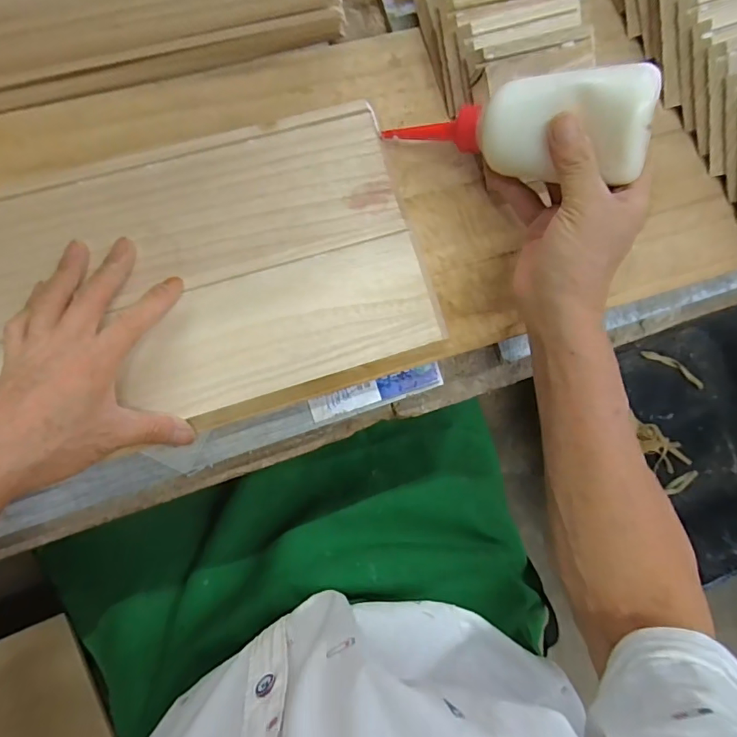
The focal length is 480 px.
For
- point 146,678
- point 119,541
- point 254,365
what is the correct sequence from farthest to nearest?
point 119,541
point 146,678
point 254,365

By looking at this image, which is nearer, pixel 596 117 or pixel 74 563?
pixel 596 117

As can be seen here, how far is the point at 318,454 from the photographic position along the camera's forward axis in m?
0.467

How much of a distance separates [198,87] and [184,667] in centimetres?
43.7

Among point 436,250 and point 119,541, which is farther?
point 119,541

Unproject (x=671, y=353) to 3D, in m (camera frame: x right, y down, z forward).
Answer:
(0.715, -0.036, 1.131)

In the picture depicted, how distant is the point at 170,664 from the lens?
37.4 cm

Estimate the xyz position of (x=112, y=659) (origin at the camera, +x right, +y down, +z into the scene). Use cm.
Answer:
(-21.3, 24.2, 39.8)

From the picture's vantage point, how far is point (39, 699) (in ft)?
1.820

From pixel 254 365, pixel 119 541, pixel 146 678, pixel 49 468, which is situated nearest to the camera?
pixel 49 468

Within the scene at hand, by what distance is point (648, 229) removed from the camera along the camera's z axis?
1.249 feet

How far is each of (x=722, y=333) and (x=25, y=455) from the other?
1291 millimetres

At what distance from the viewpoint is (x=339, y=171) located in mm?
353

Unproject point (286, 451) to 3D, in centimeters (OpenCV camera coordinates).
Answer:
(-6.2, 6.2, 36.0)

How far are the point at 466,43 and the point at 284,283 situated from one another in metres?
0.215

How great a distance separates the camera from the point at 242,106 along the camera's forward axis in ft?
1.149

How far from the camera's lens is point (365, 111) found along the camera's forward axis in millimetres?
358

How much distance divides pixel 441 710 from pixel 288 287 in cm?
26.2

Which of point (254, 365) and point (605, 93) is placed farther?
point (254, 365)

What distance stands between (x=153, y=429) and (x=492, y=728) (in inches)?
9.71

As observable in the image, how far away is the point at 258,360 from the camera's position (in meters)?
0.337

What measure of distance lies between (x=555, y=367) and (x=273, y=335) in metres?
0.191

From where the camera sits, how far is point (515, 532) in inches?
18.18
